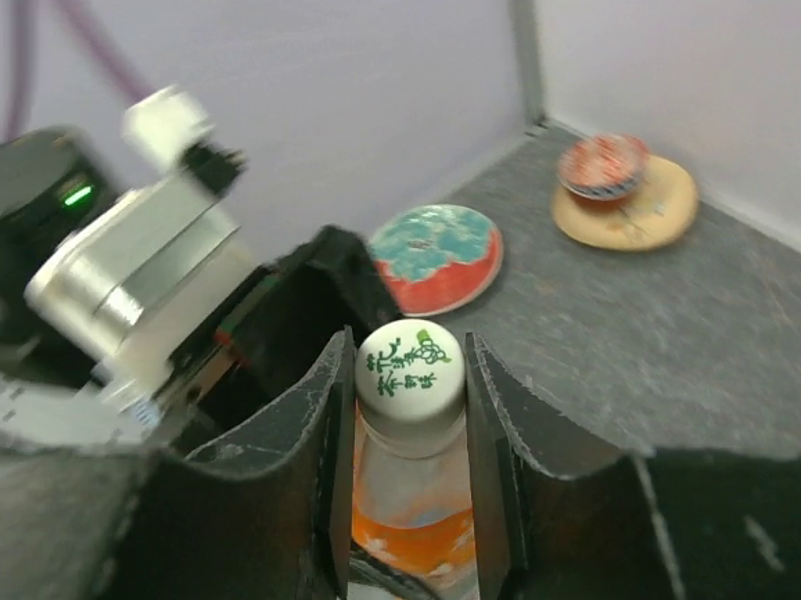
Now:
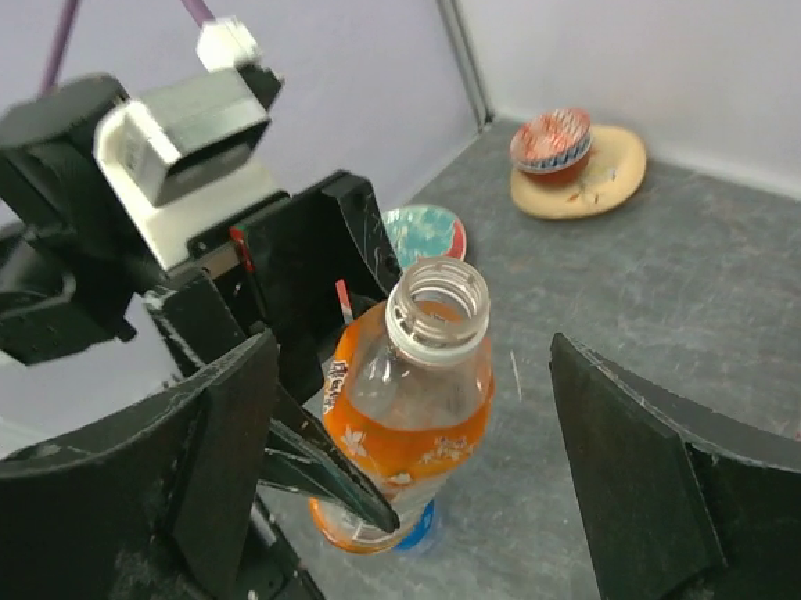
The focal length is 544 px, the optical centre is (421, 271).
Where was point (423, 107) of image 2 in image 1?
[477, 102]
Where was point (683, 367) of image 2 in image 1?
[696, 426]
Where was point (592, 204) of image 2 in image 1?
[632, 238]
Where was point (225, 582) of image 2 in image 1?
on the gripper
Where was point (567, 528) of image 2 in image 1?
hidden
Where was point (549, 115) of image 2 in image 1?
[605, 140]
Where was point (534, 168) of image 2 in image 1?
[580, 191]
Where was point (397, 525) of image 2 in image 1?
moved
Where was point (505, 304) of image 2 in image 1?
[529, 324]
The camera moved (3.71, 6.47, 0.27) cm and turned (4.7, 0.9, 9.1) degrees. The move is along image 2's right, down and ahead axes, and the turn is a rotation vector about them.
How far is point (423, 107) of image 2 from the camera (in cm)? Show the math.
Same point in image 1: (477, 102)
Lens distortion: small
With the camera's turn undone = (477, 102) rotated by (-4.7, -0.9, -9.1) degrees = (444, 144)
Disparity in y = 144 - 107 = 37 px
Pixels from centre = 144 - 271 = -127 px
Depth = (focal length · move down - pixels from centre · move ahead) / disparity = (544 · 6.47 - (-127) · 0.27) / 37 = (3519.68 - (-34.29)) / 37 = 3553.97 / 37 = 96.1 cm
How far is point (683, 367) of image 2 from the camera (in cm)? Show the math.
Same point in image 1: (696, 426)
Lens distortion: small
With the camera's turn undone = (696, 426) rotated by (-4.7, -0.9, -9.1) degrees = (717, 428)
Disparity in y = 428 - 367 = 61 px
Pixels from centre = 428 - 271 = 157 px
Depth = (focal length · move down - pixels from centre · move ahead) / disparity = (544 · 6.47 - 157 · 0.27) / 61 = (3519.68 - 42.39) / 61 = 3477.29 / 61 = 57.0 cm
